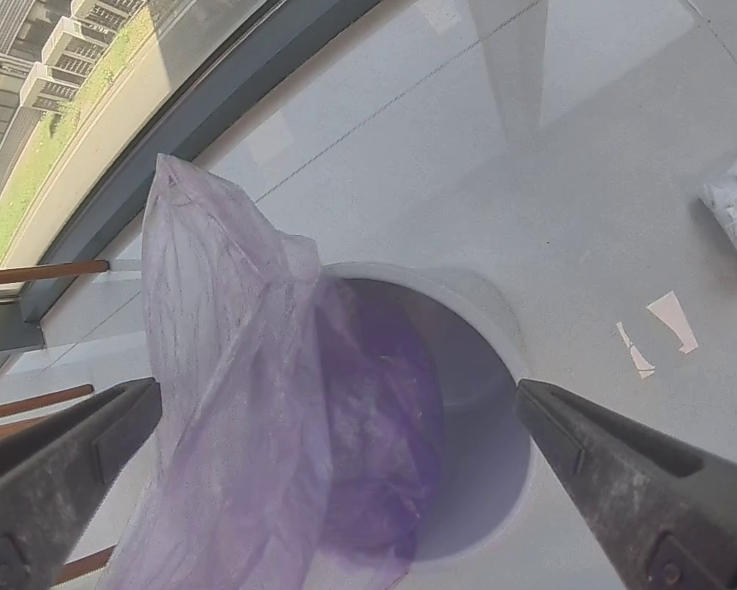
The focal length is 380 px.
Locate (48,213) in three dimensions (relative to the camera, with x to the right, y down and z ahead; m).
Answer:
(-0.699, -0.141, 0.654)

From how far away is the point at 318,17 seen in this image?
407mm

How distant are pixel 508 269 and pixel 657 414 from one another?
0.248 metres

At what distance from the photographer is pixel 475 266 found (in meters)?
0.442

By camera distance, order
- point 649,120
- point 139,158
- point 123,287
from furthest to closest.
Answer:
1. point 123,287
2. point 139,158
3. point 649,120

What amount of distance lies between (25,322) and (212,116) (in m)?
0.935

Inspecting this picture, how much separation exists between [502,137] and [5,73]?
66.4cm

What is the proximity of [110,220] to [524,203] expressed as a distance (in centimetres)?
72.2

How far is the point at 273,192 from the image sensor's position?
0.530 m

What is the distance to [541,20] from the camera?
356 mm

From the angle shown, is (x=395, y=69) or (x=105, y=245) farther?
(x=105, y=245)

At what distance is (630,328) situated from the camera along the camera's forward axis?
0.385 meters

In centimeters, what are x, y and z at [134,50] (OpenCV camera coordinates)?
(-33.6, -33.3, 40.5)

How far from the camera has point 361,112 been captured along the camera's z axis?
463 millimetres

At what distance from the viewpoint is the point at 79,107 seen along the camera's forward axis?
1.482ft

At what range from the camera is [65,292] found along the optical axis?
2.711ft

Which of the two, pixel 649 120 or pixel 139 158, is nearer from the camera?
pixel 649 120

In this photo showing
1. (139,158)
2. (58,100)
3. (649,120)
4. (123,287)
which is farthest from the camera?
(123,287)

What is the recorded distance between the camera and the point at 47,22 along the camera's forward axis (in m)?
0.290

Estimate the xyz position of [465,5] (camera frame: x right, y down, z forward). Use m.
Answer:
(0.132, -0.355, 0.384)

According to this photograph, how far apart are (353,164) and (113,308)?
626 millimetres

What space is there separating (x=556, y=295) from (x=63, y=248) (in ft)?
3.164

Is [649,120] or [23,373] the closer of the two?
[649,120]
